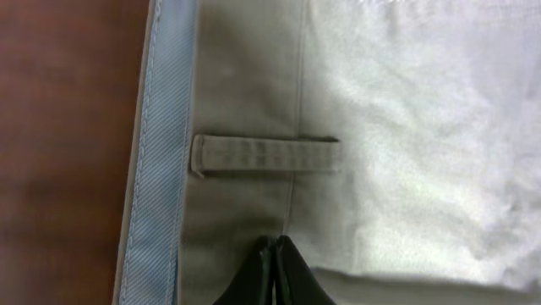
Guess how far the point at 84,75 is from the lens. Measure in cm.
7.9
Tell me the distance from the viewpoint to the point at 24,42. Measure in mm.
74
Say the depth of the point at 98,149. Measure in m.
0.081
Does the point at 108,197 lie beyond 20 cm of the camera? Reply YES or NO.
NO.
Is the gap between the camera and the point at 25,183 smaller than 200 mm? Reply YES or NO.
YES.
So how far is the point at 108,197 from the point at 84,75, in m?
0.036
